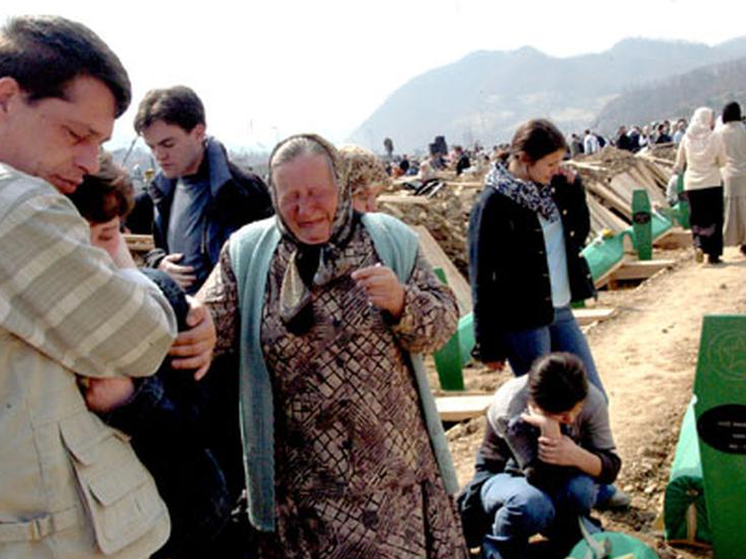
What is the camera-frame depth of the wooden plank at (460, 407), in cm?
567.2
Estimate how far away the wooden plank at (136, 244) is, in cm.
656.6
